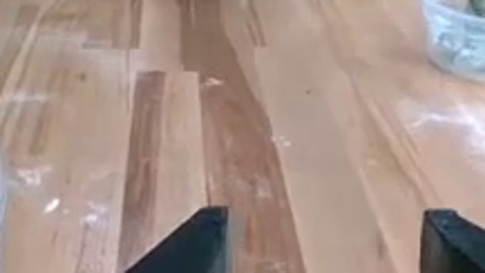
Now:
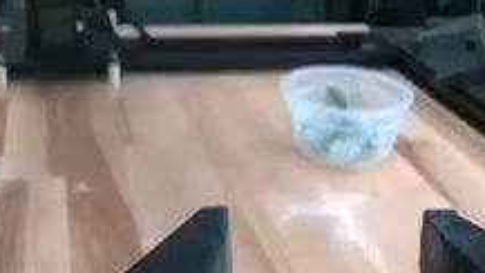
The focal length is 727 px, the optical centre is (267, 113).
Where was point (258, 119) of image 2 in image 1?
[390, 28]
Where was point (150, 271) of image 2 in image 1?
on the gripper
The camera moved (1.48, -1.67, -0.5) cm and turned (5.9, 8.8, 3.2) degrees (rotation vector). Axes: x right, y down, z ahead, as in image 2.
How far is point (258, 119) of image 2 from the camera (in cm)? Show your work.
Match in image 1: (390, 28)
Lens distortion: small
Without the rotation = (390, 28) rotated by (-5.9, -8.8, -3.2) degrees = (274, 100)
Parallax in y = 100 - 119 = -19 px
Pixels from centre = 100 - 113 = -13 px
Depth = (focal length * move down - pixels from centre * move ahead) / parallax = (727 * (-1.67) - (-13) * (-0.5)) / (-19) = (-1214.09 - 6.5) / (-19) = -1220.59 / (-19) = 64.2 cm
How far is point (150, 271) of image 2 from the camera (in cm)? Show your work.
Match in image 1: it moves with the camera, so can't triangulate
Estimated depth: about 8.3 cm
